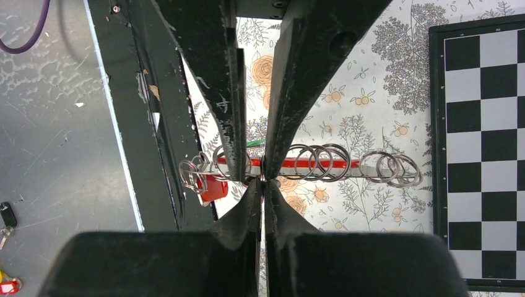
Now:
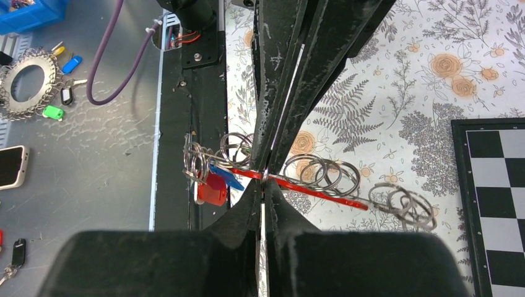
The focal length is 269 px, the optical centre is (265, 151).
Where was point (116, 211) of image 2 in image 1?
[88, 165]
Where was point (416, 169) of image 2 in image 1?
[389, 88]
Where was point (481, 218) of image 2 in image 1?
[448, 134]
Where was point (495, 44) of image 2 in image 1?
out of view
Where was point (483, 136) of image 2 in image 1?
[462, 44]
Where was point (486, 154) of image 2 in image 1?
[461, 65]
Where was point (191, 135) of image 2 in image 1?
[143, 74]
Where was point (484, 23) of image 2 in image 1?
out of view
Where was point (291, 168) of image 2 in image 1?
[258, 100]
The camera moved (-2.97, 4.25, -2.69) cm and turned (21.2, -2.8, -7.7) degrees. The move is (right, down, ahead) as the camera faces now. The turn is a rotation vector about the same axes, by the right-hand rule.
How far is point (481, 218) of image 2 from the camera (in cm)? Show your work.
Match in image 1: (448, 134)
Lens distortion: small
Corrected for the turn = (448, 134) rotated by (-21.2, 2.8, 7.7) degrees = (475, 266)
Disparity in y = 266 - 218 = 48 px
Pixels from centre = 266 - 151 = 115 px
Depth = (focal length * move down - pixels from centre * move ahead) / disparity = (269 * 4.25 - 115 * (-2.69)) / 48 = (1143.25 - (-309.35)) / 48 = 1452.6 / 48 = 30.3 cm
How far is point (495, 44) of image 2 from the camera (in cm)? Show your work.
Match in image 1: out of view, so can't triangulate
Depth by eye ~ 38.0 cm
